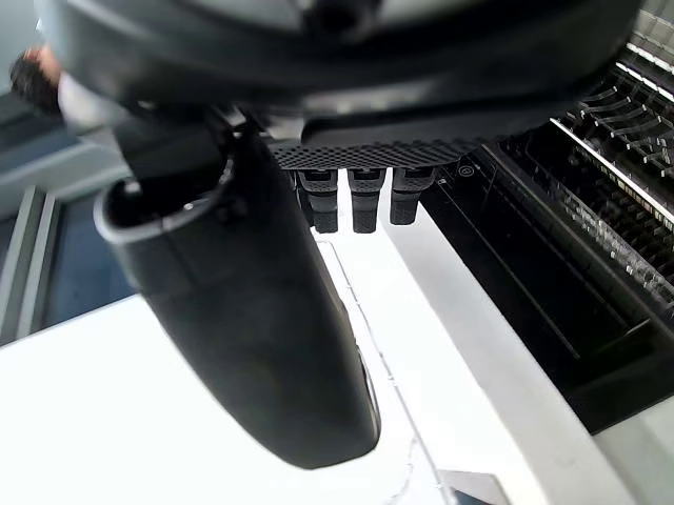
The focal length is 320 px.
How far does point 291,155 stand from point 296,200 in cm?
2.1

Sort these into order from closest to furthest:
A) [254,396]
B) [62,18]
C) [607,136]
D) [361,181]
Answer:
[62,18]
[254,396]
[361,181]
[607,136]

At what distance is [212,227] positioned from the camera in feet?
0.16

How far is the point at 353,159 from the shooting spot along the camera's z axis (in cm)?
8.2

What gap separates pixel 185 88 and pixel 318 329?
4.7 cm

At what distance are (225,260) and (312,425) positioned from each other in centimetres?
4.4

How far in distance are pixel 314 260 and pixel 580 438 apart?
20.1 centimetres

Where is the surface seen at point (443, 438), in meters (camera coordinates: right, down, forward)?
(0.076, 0.134, 0.235)

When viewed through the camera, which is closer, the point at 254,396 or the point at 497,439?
the point at 254,396

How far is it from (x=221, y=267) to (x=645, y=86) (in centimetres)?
48.0

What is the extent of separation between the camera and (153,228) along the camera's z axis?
0.05 metres

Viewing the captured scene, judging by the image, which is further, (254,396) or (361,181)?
(361,181)

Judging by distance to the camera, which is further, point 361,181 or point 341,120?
point 361,181

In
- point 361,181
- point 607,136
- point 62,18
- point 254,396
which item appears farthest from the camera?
point 607,136

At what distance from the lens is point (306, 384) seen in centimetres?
6.7

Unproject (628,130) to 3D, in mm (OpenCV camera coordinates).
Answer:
(298, -131, 324)

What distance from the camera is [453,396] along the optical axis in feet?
0.60

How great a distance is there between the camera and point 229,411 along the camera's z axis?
71mm

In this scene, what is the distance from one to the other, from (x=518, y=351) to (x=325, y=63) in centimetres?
20.8

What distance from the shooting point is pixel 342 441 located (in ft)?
0.25

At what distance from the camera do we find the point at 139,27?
4.0 centimetres

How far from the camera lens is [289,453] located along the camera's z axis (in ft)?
0.25

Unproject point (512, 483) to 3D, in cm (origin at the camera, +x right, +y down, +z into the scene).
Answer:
(8.5, 11.3, 15.7)
